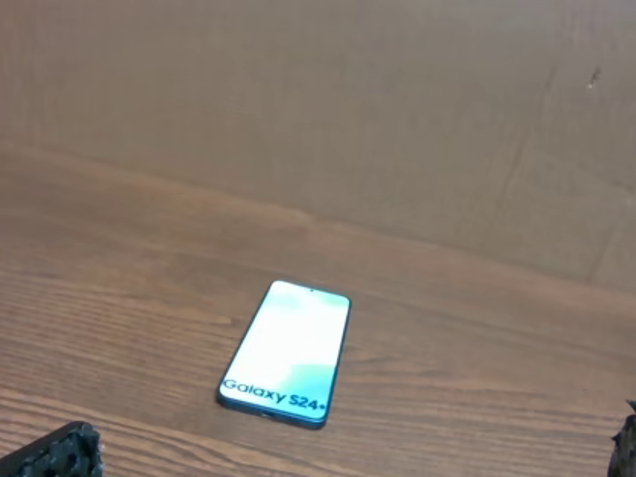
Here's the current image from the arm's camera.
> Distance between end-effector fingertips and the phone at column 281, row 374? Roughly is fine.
about 253 mm
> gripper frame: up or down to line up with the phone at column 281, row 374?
down
